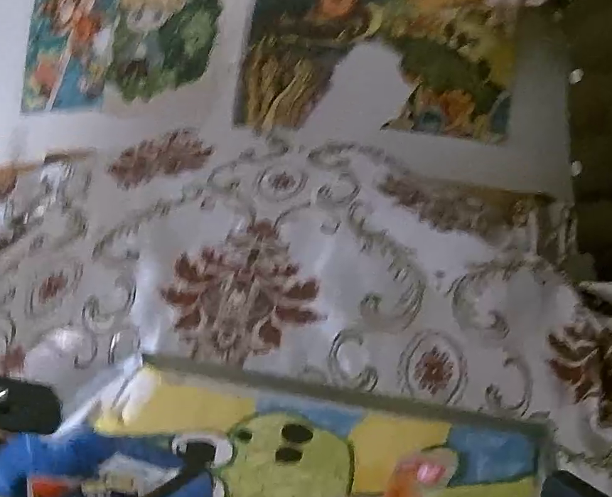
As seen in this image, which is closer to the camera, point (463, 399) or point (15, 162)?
point (463, 399)

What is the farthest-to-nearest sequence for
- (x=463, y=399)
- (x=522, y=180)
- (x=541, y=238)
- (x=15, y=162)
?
(x=15, y=162) > (x=522, y=180) > (x=541, y=238) > (x=463, y=399)

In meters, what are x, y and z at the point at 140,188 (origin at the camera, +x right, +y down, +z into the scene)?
(-0.216, -0.084, 0.666)

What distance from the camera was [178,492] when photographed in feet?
0.341

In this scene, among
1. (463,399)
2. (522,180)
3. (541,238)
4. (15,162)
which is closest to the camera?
(463,399)

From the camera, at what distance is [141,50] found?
41.46 inches

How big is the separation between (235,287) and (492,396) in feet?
0.882

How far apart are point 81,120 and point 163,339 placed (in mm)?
817

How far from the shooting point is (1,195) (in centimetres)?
74.4

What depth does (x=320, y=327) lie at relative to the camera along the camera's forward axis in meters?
0.493

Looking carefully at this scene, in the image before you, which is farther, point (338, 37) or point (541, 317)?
point (338, 37)

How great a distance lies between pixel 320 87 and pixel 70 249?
24.30 inches

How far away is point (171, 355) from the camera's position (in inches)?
17.60

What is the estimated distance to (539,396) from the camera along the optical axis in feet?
1.410

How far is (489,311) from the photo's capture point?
0.499 meters

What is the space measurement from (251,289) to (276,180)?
18.7 centimetres

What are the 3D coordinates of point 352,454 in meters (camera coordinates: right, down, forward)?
(0.032, 0.148, 0.360)

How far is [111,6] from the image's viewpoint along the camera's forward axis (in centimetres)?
105.0

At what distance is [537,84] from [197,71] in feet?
2.209

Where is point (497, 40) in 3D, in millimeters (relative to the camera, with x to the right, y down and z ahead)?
(354, -422, 933)

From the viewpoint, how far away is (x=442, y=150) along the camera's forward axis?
0.986 meters

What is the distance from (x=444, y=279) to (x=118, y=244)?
355 mm

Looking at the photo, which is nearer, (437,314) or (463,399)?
(463,399)
